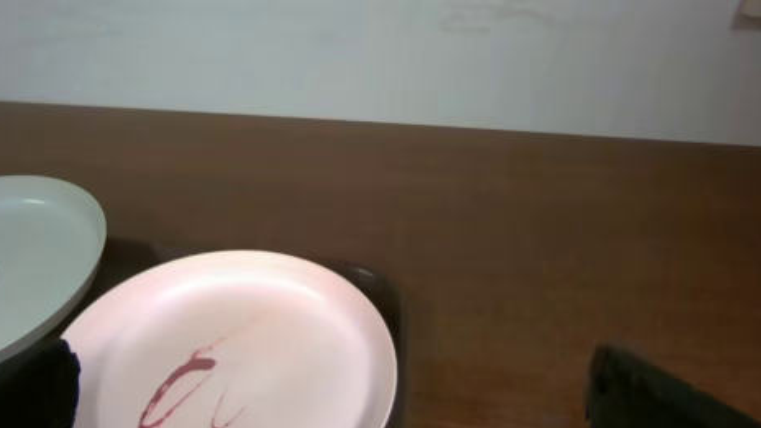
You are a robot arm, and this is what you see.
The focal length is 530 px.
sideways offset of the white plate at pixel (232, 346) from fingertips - 5.9 centimeters to the left.
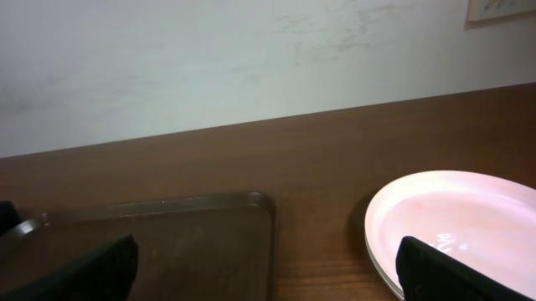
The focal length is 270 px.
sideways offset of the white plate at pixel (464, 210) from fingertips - 21.8 centimeters to the right.
